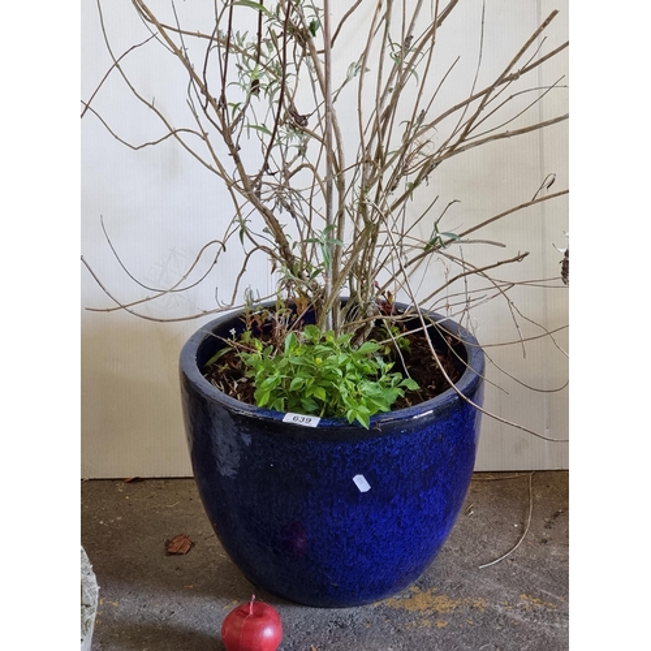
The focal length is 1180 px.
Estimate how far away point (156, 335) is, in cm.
195.2
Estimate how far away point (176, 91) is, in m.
1.830
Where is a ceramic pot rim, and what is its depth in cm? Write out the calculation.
Pixel: (339, 422)
Edges: (182, 373), (482, 380)
Span in pixels = √((482 − 182)² + (380 − 373)²) = 300 px
True span ≈ 39.6 cm
Distance from the camera = focal length × true span ÷ span in pixels = 1180 × 39.6 ÷ 300 = 155.8 cm
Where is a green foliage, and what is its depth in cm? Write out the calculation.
Pixel: (323, 376)
Edges: (242, 361), (417, 388)
Span in pixels = √((417 − 242)² + (388 − 361)²) = 177 px
True span ≈ 22.7 cm
Distance from the camera = focal length × true span ÷ span in pixels = 1180 × 22.7 ÷ 177 = 151.3 cm
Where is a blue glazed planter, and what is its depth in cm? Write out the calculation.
Pixel: (331, 484)
Edges: (193, 466), (464, 498)
Span in pixels = √((464 − 193)² + (498 − 466)²) = 273 px
True span ≈ 35.1 cm
Distance from the camera = focal length × true span ÷ span in pixels = 1180 × 35.1 ÷ 273 = 151.7 cm
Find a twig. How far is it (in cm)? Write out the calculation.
Pixel: (524, 533)
Edges: (488, 567), (533, 473)
Span in pixels = √((533 − 488)² + (567 − 473)²) = 104 px
True span ≈ 15.8 cm
Distance from the camera = focal length × true span ÷ span in pixels = 1180 × 15.8 ÷ 104 = 179.3 cm
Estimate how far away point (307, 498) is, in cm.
149.2
